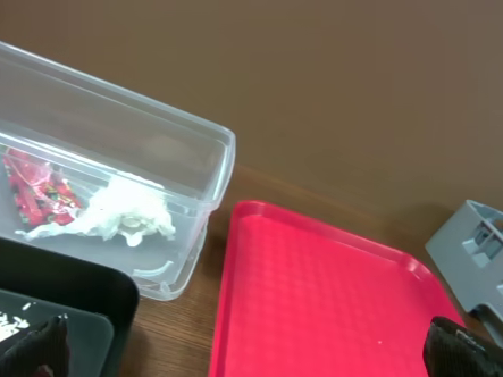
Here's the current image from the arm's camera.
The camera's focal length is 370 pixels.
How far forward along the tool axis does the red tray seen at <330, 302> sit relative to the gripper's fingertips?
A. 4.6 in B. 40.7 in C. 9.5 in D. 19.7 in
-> C
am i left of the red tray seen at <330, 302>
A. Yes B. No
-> A
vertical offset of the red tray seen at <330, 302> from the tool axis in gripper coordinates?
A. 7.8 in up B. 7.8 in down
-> B
